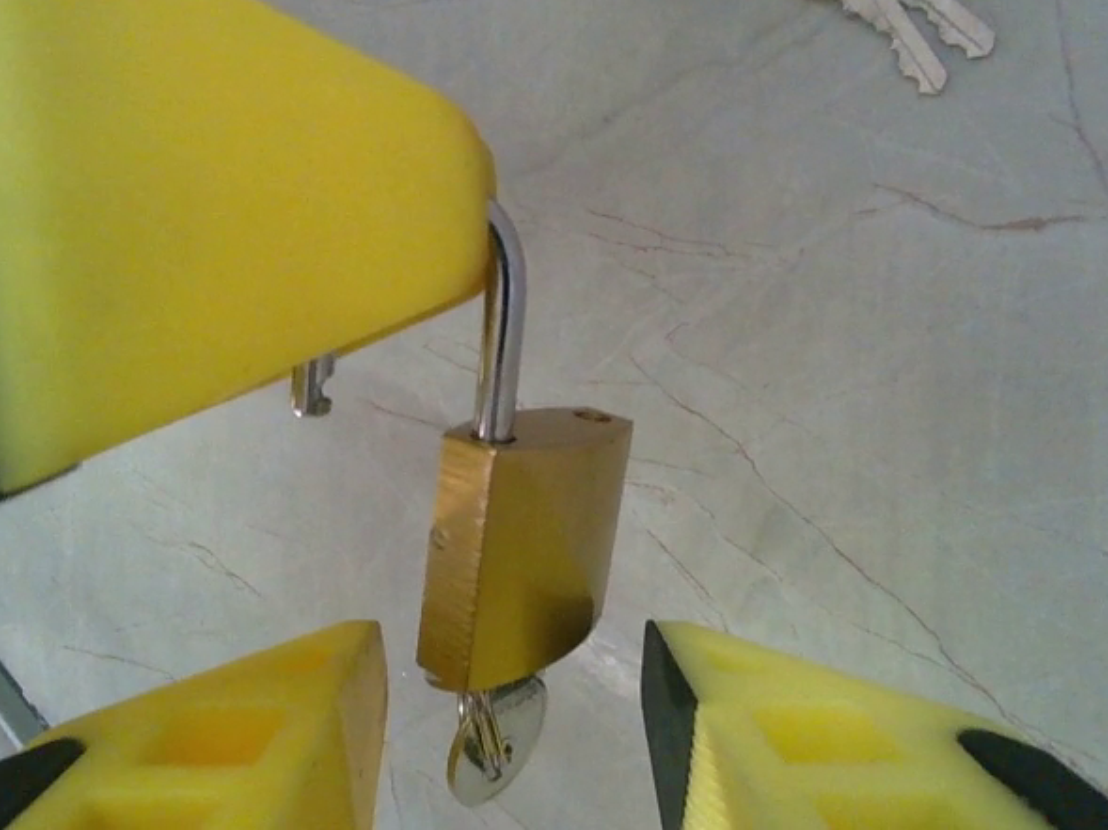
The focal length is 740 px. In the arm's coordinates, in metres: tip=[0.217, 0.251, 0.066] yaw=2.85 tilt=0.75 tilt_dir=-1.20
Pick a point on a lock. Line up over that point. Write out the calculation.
Lock: pixel (523, 558)
Spot straight below the gripper: (659, 591)
Error right in the picture ≈ 0.011 m, after correcting for the viewing angle (in raw pixels, the point is left of the landing spot)
Error up in the picture ≈ 0.015 m
Picture right, in the arm's axes = (cos(yaw), sin(yaw)) = (cos(2.85), sin(2.85)) = (-0.958, 0.287)
Picture up, in the arm's axes = (-sin(yaw), cos(yaw)) = (-0.287, -0.958)
Move = error right · picture right + error up · picture up = 0.011 · (-0.958, 0.287) + 0.015 · (-0.287, -0.958) = (-0.015, -0.011) m
Target = tip + move = (0.217, 0.251) + (-0.015, -0.011) = (0.202, 0.240) m
Length of the move = √((-0.015)² + (-0.011)²) = 0.019 m
Lined up before moving (within 0.02 m)? 0.019 < 0.02, so yes
